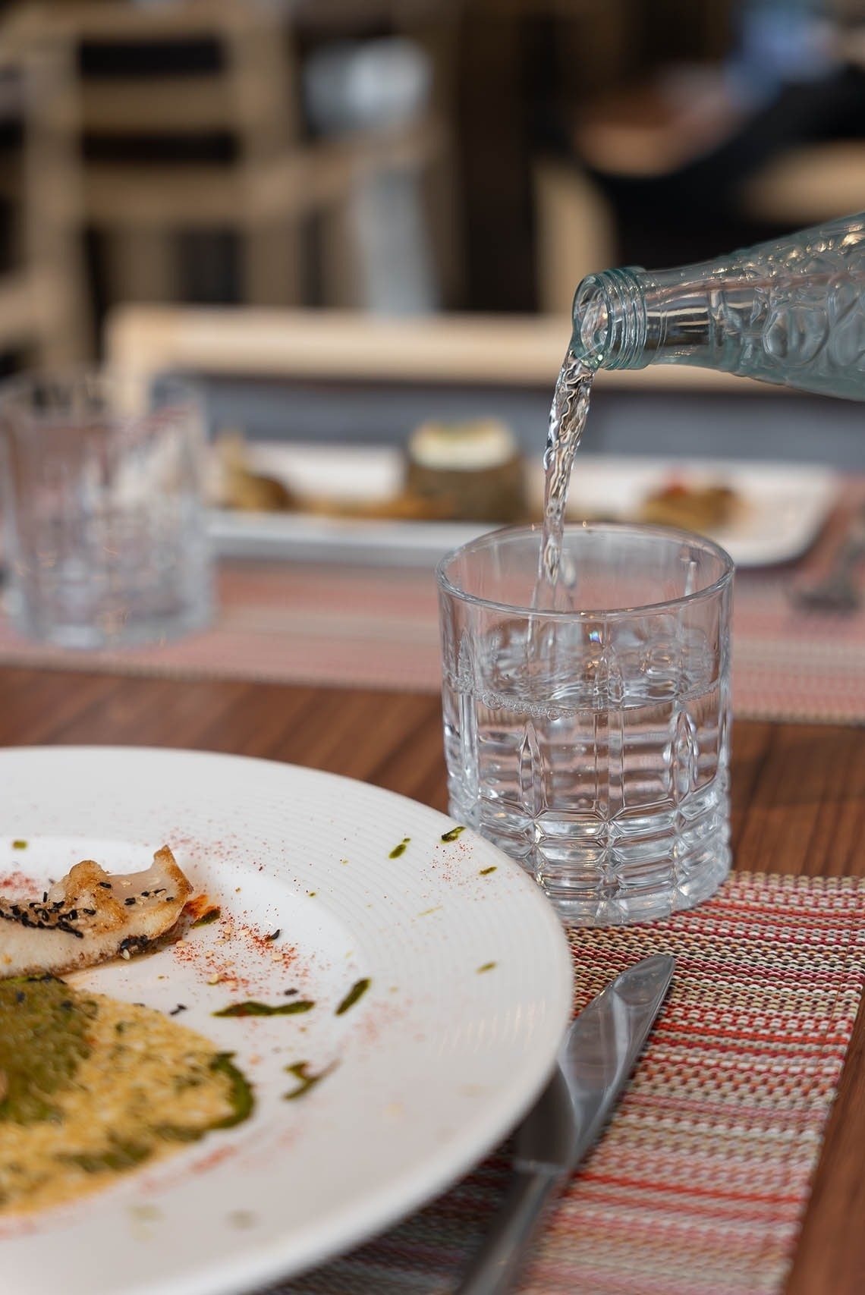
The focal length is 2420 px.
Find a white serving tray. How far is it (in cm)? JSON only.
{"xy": [593, 495], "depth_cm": 107.7}
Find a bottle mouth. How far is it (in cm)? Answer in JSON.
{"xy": [610, 320], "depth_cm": 67.7}
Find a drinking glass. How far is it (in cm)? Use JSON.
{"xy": [592, 714], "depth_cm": 65.1}
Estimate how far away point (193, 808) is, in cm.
68.3
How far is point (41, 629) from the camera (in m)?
0.92
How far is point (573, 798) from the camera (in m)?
0.66
